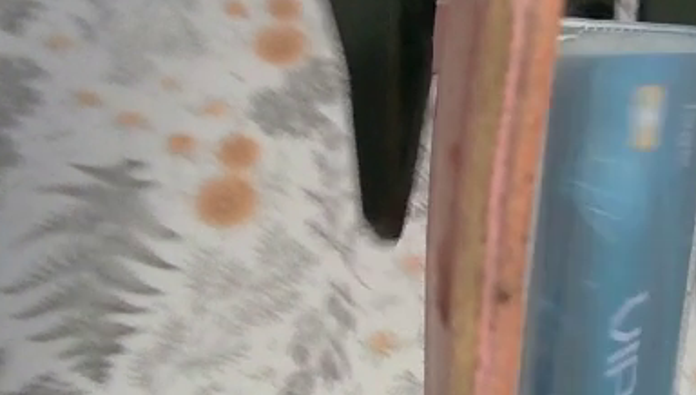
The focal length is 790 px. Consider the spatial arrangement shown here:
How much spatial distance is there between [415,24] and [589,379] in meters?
0.093

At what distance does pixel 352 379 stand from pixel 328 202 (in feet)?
0.408

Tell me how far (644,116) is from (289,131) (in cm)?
47.1

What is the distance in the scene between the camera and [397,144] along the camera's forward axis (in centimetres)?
16.1

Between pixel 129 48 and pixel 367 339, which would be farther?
pixel 129 48

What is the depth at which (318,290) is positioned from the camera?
497 millimetres

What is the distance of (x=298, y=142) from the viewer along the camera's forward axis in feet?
1.836

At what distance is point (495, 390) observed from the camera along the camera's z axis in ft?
0.228

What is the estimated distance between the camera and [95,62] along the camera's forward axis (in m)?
0.593

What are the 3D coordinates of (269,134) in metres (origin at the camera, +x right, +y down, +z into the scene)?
(-0.054, -0.045, 0.563)

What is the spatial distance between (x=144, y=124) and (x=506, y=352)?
52.2 cm

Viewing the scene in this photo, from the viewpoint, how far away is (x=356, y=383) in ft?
1.527

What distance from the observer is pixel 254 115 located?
57.2cm

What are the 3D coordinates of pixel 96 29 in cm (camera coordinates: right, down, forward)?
(-18.8, -12.7, 61.1)

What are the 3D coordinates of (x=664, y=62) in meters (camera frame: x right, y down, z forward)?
(0.043, -0.019, 0.103)

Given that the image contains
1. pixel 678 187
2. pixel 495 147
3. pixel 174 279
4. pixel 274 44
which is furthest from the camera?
pixel 274 44

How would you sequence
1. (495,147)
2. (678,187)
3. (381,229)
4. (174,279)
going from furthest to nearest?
(174,279) > (381,229) > (678,187) > (495,147)

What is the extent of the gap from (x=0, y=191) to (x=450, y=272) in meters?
0.514

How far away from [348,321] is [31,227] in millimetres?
208

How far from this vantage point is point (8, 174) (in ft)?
1.762

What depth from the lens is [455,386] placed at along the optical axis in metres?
0.070

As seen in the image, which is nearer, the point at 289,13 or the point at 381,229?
the point at 381,229

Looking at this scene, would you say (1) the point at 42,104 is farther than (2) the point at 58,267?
Yes
